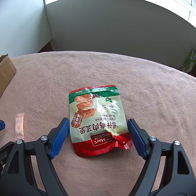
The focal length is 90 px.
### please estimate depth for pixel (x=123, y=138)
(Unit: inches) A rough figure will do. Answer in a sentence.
In this image, the depth of pixel (x=123, y=138) is roughly 4 in.

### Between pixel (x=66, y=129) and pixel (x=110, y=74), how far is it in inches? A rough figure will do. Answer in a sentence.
Going straight from pixel (x=110, y=74) to pixel (x=66, y=129) covers 5 in.

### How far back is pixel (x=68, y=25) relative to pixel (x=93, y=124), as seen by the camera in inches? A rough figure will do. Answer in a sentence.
Seen from the camera, pixel (x=68, y=25) lies further off than pixel (x=93, y=124) by about 14 in.

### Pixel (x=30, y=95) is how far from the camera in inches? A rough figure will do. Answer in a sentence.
Pixel (x=30, y=95) appears at a camera distance of 6 in.

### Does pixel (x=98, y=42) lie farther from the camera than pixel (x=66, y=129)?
Yes.

